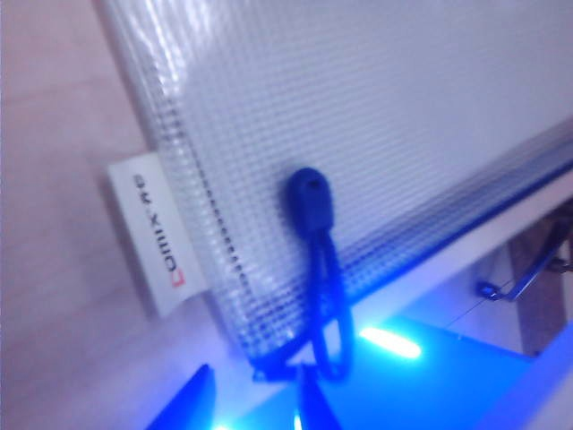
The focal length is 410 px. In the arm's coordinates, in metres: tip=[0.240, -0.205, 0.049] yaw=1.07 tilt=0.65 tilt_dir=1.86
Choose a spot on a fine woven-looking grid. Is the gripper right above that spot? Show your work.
Fine woven-looking grid: pixel (414, 107)
Where the gripper would land: (215, 337)
Offset right in the picture ≈ 0.073 m
Offset up in the picture ≈ 0.074 m
Picture right, in the arm's axes = (cos(yaw), sin(yaw)) = (cos(1.07), sin(1.07)) = (0.480, 0.877)
Picture up, in the arm's axes = (-sin(yaw), cos(yaw)) = (-0.877, 0.480)
Move = offset right · picture right + offset up · picture up = 0.073 · (0.480, 0.877) + 0.074 · (-0.877, 0.480) = (-0.030, 0.100) m
Target = tip + move = (0.240, -0.205) + (-0.030, 0.100) = (0.210, -0.105) m
Length of the move = √((-0.030)² + 0.100²) = 0.104 m
Lined up (within 0.02 m)? 0.104 ≥ 0.02, so no
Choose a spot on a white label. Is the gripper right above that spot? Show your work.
White label: pixel (164, 248)
Where the gripper would land: (215, 337)
Offset right in the picture ≈ -0.015 m
Offset up in the picture ≈ 0.027 m
Picture right, in the arm's axes = (cos(yaw), sin(yaw)) = (cos(1.07), sin(1.07)) = (0.480, 0.877)
Picture up, in the arm's axes = (-sin(yaw), cos(yaw)) = (-0.877, 0.480)
Move = offset right · picture right + offset up · picture up = -0.015 · (0.480, 0.877) + 0.027 · (-0.877, 0.480) = (-0.031, 0.000) m
Target = tip + move = (0.240, -0.205) + (-0.031, 0.000) = (0.209, -0.205) m
Length of the move = √((-0.031)² + 0.000²) = 0.031 m
Lined up (within 0.02 m)? 0.031 ≥ 0.02, so no
